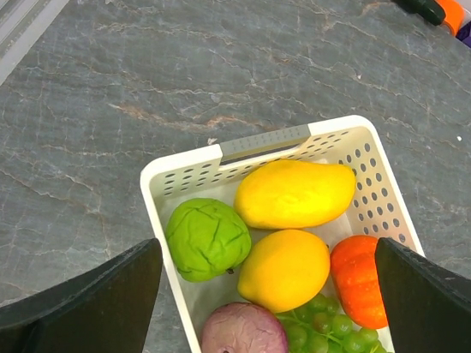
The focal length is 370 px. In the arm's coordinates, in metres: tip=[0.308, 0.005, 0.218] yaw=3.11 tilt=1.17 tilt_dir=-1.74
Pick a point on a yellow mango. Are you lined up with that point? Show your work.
Yellow mango: pixel (295, 194)
Where the gripper would land if lowered straight down: (208, 274)
Gap right in the image ≈ 0.073 m
Gap up in the image ≈ 0.070 m
Image right, in the arm's axes = (cos(yaw), sin(yaw)) = (cos(3.11), sin(3.11)) = (-1.000, 0.032)
Image up, in the arm's axes = (-sin(yaw), cos(yaw)) = (-0.032, -1.000)
Move = gap right × image right + gap up × image up = 0.073 × (-1.000, 0.032) + 0.070 × (-0.032, -1.000) = (-0.075, -0.068) m
Target = tip + move = (0.308, 0.005) + (-0.075, -0.068) = (0.233, -0.063) m
Distance to move = √((-0.075)² + (-0.068)²) = 0.101 m
Lined up (within 0.02 m)? 0.101 ≥ 0.02, so no
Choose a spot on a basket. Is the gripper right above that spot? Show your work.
Basket: pixel (202, 172)
Where the gripper would land if lowered straight down: (208, 274)
Gap right in the image ≈ -0.009 m
Gap up in the image ≈ 0.082 m
Image right, in the arm's axes = (cos(yaw), sin(yaw)) = (cos(3.11), sin(3.11)) = (-1.000, 0.032)
Image up, in the arm's axes = (-sin(yaw), cos(yaw)) = (-0.032, -1.000)
Move = gap right × image right + gap up × image up = -0.009 × (-1.000, 0.032) + 0.082 × (-0.032, -1.000) = (0.006, -0.082) m
Target = tip + move = (0.308, 0.005) + (0.006, -0.082) = (0.314, -0.077) m
Distance to move = √(0.006² + (-0.082)²) = 0.082 m
Lined up (within 0.02 m)? 0.082 ≥ 0.02, so no
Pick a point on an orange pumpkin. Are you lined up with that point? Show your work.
Orange pumpkin: pixel (354, 273)
Where the gripper would land if lowered straight down: (208, 274)
Gap right in the image ≈ 0.119 m
Gap up in the image ≈ 0.002 m
Image right, in the arm's axes = (cos(yaw), sin(yaw)) = (cos(3.11), sin(3.11)) = (-1.000, 0.032)
Image up, in the arm's axes = (-sin(yaw), cos(yaw)) = (-0.032, -1.000)
Move = gap right × image right + gap up × image up = 0.119 × (-1.000, 0.032) + 0.002 × (-0.032, -1.000) = (-0.119, 0.002) m
Target = tip + move = (0.308, 0.005) + (-0.119, 0.002) = (0.189, 0.007) m
Distance to move = √((-0.119)² + 0.002²) = 0.119 m
Lined up (within 0.02 m)? 0.119 ≥ 0.02, so no
